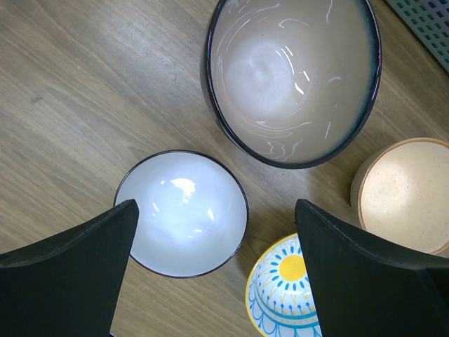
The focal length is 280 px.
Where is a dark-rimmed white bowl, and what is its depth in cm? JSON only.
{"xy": [184, 210], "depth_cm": 29.2}
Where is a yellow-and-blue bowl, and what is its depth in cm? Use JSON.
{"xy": [280, 295], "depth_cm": 30.4}
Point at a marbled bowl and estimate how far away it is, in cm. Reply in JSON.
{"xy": [291, 77], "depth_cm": 20.2}
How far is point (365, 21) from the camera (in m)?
0.175
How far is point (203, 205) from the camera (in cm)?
29.1
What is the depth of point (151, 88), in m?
0.275
